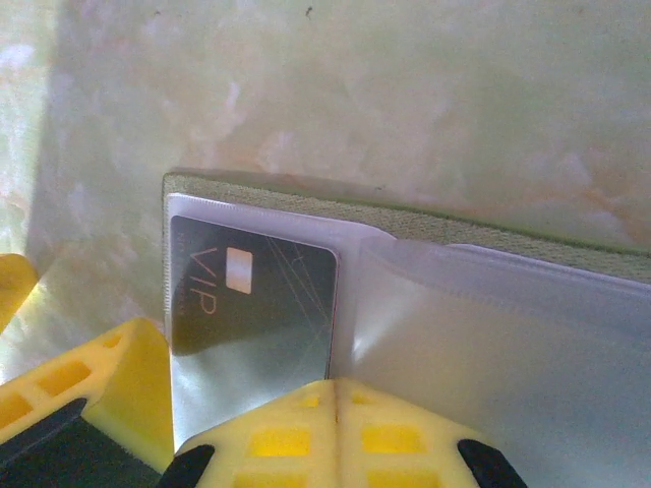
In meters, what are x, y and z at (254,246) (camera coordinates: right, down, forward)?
(-0.019, 0.000, 0.103)

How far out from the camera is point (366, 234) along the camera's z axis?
0.088m

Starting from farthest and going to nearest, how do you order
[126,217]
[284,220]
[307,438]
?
[126,217] → [284,220] → [307,438]

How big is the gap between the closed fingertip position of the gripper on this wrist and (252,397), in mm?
32

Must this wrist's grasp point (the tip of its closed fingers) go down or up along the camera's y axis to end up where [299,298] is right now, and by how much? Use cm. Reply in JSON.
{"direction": "up", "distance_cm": 2.3}

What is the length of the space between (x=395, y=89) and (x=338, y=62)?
15 mm

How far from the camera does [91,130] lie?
137mm

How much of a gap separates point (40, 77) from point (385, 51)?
0.444 feet

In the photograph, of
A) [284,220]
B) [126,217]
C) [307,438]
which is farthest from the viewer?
[126,217]

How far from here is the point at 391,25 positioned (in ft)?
0.270

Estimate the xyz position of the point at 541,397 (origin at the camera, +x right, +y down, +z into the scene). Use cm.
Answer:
(4.2, 3.0, 7.7)

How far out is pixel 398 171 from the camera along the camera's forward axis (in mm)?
87

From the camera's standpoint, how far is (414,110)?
8.3 centimetres

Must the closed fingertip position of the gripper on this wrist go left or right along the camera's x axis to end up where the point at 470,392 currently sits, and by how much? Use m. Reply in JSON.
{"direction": "right", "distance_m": 0.028}

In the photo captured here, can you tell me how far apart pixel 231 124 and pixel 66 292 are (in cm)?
11.4

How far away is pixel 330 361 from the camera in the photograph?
9.8 centimetres

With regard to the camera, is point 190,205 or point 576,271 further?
point 190,205

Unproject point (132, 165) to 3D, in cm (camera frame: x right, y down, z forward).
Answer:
(-6.4, -2.6, 12.9)

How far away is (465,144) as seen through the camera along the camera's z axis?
0.080m

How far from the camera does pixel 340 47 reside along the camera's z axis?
88mm

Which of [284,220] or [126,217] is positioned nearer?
[284,220]

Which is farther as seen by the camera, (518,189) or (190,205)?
(190,205)

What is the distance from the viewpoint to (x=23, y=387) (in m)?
0.090

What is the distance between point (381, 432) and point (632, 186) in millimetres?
62

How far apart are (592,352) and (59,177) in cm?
17.7

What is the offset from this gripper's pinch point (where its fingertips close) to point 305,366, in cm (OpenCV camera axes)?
(-0.8, -0.5, 0.9)
